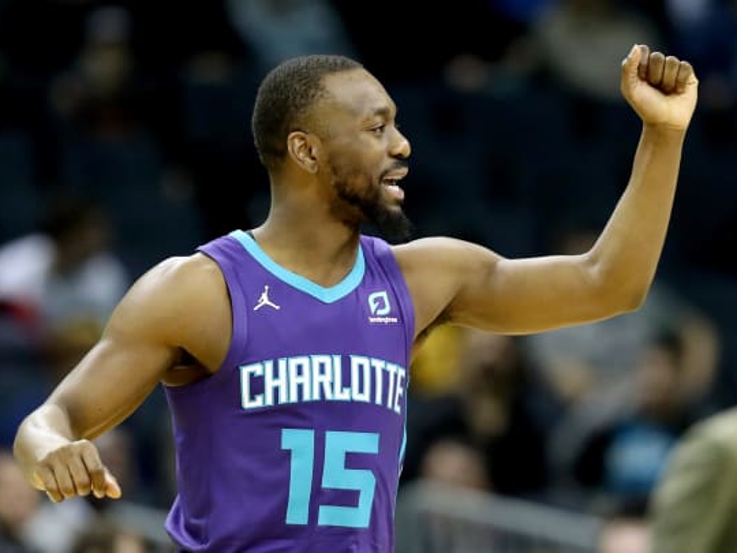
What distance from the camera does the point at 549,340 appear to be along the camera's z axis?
21.5 metres

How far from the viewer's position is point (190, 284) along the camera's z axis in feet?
26.0

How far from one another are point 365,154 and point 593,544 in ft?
28.5

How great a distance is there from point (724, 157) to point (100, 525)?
13650mm

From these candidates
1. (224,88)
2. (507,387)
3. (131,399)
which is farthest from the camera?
(224,88)

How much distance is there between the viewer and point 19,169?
2165cm

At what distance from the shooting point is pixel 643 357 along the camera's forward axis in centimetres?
2083

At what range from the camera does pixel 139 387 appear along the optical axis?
7815mm

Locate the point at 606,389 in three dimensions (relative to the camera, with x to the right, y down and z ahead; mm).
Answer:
(1249, 594, 20537)

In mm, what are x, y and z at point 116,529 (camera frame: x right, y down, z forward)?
(-841, 844, 13075)

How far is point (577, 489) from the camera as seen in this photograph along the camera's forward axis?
19223mm

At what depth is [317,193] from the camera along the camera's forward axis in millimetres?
8289

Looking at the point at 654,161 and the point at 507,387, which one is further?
the point at 507,387

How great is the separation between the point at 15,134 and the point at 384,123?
542 inches

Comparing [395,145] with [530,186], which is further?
[530,186]

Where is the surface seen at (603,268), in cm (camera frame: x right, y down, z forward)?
(50, -2, 835)

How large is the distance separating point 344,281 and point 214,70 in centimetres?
1654

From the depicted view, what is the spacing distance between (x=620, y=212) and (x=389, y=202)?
53 centimetres

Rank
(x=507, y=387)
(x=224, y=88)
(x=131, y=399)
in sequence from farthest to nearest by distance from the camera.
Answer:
(x=224, y=88) → (x=507, y=387) → (x=131, y=399)

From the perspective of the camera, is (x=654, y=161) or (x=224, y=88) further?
(x=224, y=88)

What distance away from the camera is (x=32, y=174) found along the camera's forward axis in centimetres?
2180

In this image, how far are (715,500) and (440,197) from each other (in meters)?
11.4

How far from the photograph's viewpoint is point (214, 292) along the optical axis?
7.98m
